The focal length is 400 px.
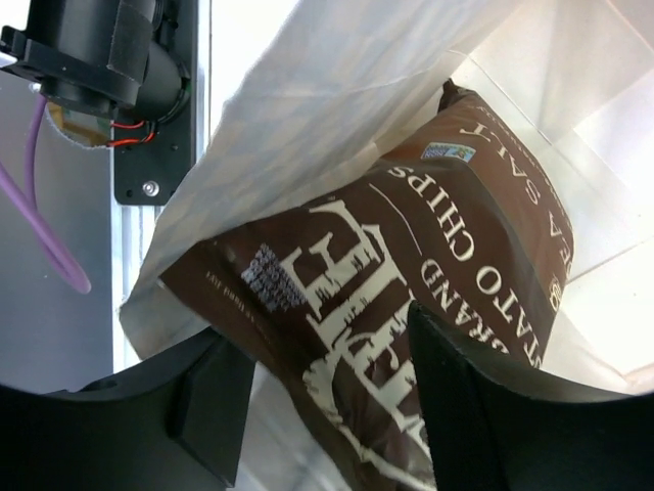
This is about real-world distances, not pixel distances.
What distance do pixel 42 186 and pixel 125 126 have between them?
108 mm

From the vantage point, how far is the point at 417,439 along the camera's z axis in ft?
0.46

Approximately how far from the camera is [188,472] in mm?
78

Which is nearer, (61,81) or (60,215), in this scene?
(61,81)

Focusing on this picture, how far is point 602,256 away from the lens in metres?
0.32

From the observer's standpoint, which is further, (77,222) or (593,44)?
(77,222)

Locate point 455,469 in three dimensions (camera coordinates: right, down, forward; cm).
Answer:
(2.7, 4.9, 8.9)

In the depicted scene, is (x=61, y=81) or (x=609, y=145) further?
(x=609, y=145)

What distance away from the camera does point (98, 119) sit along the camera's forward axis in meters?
0.34

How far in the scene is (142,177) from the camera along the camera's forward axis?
343mm

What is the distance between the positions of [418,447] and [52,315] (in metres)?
0.38

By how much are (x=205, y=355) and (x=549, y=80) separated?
342 mm

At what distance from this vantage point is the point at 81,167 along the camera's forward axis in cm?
35.9

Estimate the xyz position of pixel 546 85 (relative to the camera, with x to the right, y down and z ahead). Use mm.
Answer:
(169, -133, 318)

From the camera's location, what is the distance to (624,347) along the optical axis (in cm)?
32.5

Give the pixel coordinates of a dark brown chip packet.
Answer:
(409, 235)

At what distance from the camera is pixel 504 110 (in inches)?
12.70
